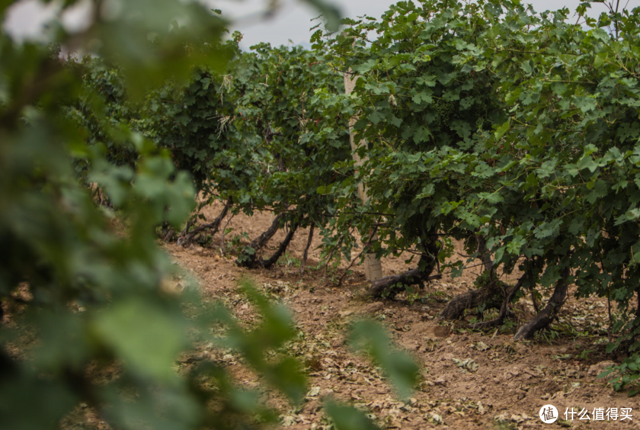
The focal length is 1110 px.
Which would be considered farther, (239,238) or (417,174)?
(239,238)

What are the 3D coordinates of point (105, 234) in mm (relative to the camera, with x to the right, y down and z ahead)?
(-205, 19, 1061)

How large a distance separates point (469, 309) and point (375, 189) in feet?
5.03

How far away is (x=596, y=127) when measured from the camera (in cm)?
585

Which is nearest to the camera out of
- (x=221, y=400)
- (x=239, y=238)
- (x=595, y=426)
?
(x=221, y=400)

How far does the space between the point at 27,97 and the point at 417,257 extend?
51.7ft

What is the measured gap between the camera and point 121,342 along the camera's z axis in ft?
2.50

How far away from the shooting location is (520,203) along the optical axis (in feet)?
24.7

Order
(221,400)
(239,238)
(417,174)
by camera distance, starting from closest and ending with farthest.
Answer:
(221,400), (417,174), (239,238)

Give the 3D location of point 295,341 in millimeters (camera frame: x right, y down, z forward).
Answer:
(-163, 837, 7355)

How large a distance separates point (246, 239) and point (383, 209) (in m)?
7.69

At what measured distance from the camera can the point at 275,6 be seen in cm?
111

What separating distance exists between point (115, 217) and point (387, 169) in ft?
22.0

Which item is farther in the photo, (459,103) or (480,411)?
(459,103)

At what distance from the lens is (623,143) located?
6.00 meters

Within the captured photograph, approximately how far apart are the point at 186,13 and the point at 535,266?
6.95 meters

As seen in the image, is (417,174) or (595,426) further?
(417,174)

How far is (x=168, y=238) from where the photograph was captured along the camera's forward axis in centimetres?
1386

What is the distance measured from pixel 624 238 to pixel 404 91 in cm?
280

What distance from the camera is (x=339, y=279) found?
11.8 meters

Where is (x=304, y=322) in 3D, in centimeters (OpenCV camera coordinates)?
(-13, 86, 894)

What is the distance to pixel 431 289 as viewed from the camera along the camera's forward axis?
11.9 m

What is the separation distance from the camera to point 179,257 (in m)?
11.9
